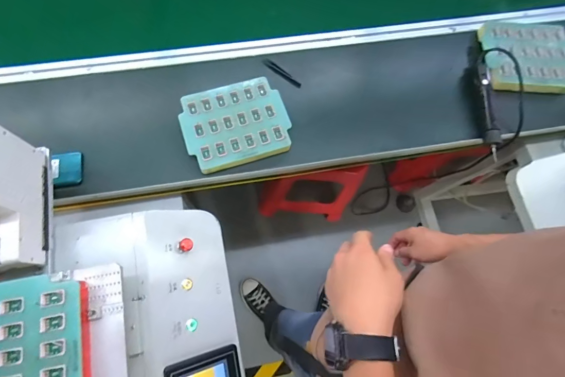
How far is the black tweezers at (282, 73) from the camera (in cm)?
76.4
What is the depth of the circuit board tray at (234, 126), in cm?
70.6
